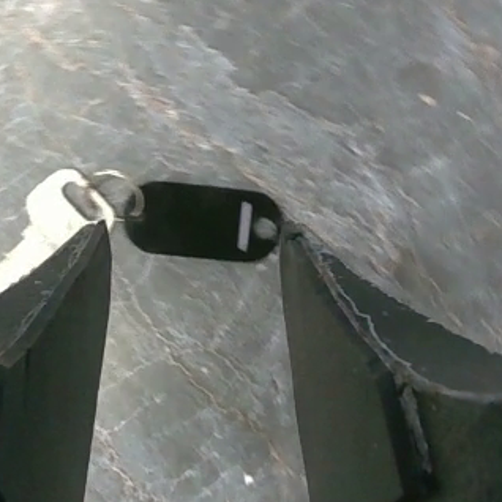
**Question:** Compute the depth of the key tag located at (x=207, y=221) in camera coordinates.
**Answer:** 20.7 cm

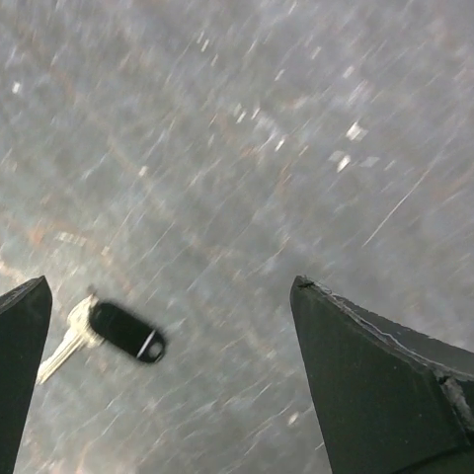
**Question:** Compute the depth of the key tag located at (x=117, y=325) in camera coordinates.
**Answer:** 24.4 cm

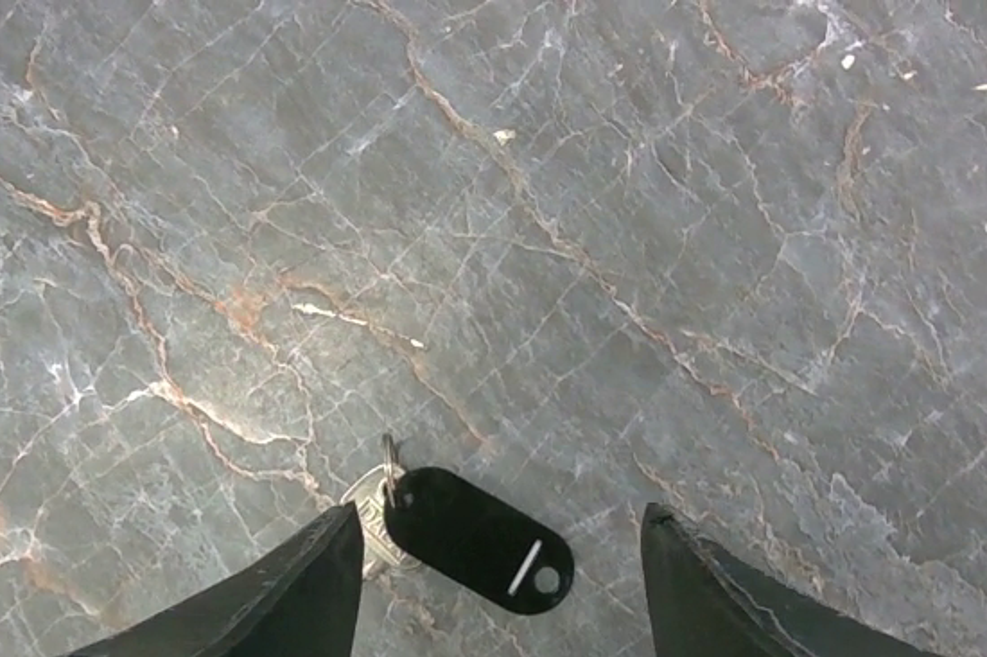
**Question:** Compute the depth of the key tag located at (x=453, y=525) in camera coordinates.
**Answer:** 18.6 cm

